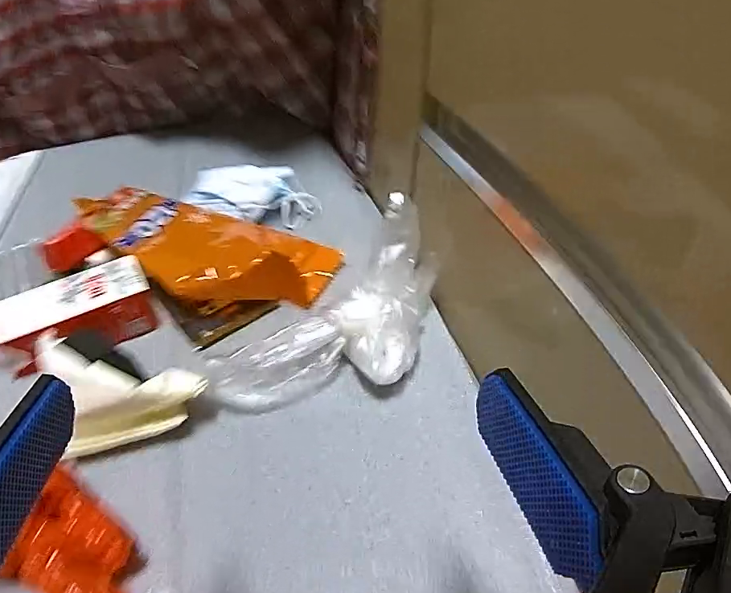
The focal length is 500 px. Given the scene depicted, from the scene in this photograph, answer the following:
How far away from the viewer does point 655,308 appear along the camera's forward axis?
0.182 metres

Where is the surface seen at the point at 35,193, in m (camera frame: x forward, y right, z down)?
(0.457, -0.367, -0.111)

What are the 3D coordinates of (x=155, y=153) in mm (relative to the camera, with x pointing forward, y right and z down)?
(530, -246, -169)

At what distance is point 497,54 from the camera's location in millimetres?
241

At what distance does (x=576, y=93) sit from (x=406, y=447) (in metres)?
0.213

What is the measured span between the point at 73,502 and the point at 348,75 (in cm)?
43.2

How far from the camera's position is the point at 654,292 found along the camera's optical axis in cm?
18.1

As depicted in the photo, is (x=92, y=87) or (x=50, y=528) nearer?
(x=50, y=528)

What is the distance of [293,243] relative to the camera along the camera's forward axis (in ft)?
1.305

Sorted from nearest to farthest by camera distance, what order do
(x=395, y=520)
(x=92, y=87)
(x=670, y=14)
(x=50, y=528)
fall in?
(x=670, y=14) → (x=50, y=528) → (x=395, y=520) → (x=92, y=87)

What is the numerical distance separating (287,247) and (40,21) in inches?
18.16

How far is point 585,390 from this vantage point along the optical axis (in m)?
0.226

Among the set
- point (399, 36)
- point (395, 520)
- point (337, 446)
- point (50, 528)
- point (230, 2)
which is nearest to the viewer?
point (50, 528)

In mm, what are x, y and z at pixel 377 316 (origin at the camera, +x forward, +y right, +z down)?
(310, 8, 12)

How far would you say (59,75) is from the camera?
1.628 feet

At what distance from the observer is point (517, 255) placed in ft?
0.878

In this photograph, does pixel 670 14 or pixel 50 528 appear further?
pixel 50 528

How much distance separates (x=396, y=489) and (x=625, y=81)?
0.769 feet

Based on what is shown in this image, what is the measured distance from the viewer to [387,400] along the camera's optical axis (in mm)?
314

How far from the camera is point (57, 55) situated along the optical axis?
49.0cm

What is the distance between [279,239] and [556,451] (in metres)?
0.334

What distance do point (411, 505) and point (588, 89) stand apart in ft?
0.749

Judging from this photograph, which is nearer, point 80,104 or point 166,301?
point 166,301
